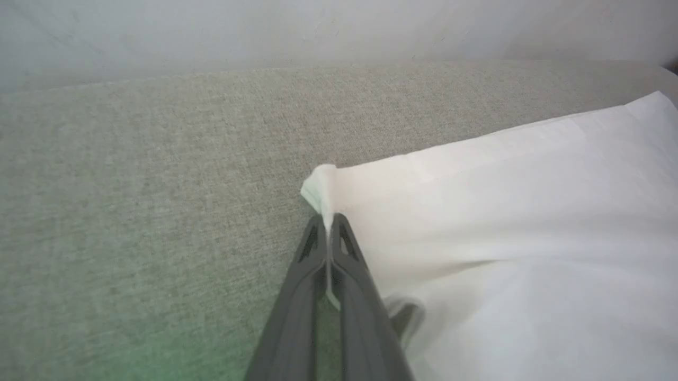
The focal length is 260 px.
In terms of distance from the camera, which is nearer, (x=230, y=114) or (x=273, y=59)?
(x=230, y=114)

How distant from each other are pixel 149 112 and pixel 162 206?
54 millimetres

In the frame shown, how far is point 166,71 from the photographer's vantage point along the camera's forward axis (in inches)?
9.46

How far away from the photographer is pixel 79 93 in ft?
0.414

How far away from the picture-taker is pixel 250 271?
10.2cm

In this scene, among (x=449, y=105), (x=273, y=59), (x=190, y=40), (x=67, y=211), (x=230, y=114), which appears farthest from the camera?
(x=273, y=59)

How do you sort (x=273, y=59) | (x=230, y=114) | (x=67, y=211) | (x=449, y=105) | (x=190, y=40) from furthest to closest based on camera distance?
(x=273, y=59) > (x=190, y=40) > (x=449, y=105) > (x=230, y=114) > (x=67, y=211)

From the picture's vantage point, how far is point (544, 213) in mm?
149

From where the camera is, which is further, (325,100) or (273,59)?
(273,59)

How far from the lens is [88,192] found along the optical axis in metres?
0.105

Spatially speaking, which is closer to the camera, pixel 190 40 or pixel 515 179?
pixel 515 179

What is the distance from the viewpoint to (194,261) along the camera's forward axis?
0.100 meters

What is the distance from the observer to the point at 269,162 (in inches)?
5.11

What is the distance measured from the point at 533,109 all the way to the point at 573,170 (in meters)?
0.057

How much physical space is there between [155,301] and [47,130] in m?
0.100

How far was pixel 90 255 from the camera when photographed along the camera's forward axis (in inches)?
3.69

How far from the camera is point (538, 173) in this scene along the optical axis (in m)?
0.165

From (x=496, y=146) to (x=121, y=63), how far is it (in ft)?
1.018

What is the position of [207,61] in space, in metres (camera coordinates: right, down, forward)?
(-0.122, -0.117, 0.244)

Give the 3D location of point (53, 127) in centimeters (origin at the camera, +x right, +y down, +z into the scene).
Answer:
(-13.3, -2.7, 11.6)

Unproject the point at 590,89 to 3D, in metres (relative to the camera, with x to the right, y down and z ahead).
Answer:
(0.240, -0.091, 0.233)

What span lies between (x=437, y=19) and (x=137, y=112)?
0.280m

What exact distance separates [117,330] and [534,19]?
17.52 inches
